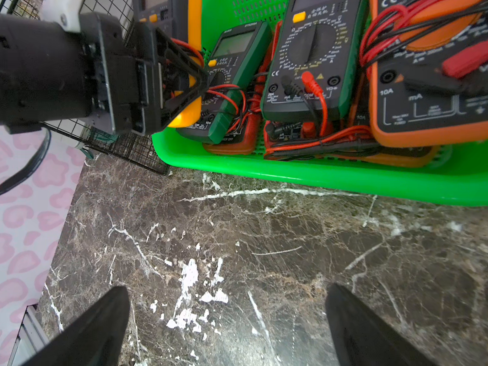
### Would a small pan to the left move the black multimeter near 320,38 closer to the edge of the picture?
yes

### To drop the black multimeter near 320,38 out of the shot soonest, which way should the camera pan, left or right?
left

